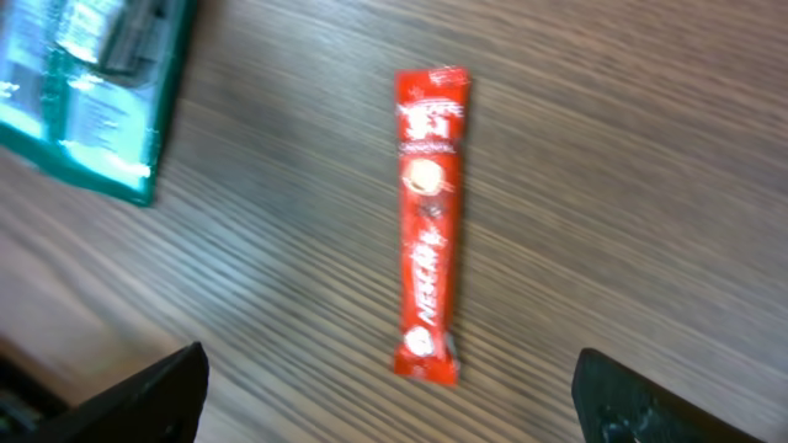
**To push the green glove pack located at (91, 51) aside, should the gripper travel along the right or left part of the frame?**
left

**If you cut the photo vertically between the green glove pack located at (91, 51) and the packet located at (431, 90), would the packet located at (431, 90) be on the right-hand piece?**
yes

